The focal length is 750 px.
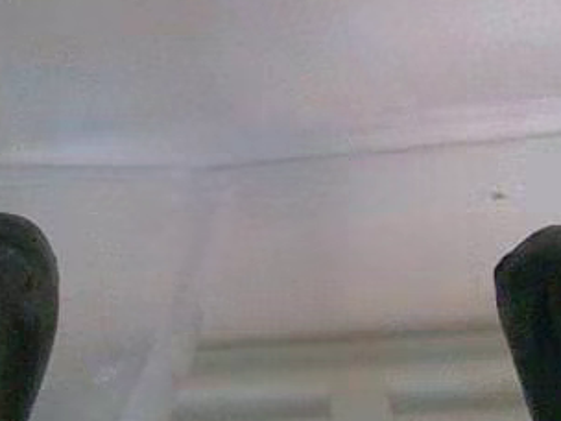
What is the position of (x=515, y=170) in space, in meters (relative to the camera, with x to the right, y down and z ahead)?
(0.095, -0.016, 0.308)

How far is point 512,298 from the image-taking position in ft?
0.32

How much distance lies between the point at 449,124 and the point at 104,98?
136 millimetres

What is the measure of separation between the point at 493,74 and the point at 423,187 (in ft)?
0.18

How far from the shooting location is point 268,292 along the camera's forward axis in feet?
1.14

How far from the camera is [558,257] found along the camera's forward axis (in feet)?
0.30

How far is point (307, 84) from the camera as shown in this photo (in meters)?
0.29

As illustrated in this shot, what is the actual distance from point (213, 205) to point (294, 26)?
0.281 feet

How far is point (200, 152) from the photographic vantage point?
0.30 meters

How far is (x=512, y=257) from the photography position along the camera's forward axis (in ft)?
0.33

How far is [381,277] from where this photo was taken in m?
0.34

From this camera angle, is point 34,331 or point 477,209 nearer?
point 34,331

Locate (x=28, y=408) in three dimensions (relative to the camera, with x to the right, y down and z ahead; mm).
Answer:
(-30, 24, 87)

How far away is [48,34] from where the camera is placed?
0.28 meters

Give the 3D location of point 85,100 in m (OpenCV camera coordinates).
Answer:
(-0.077, -0.044, 0.292)

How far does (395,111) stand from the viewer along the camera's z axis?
0.29m

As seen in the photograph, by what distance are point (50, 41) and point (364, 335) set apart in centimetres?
19.8

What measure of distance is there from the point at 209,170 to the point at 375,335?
0.12m

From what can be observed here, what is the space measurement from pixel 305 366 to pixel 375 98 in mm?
146
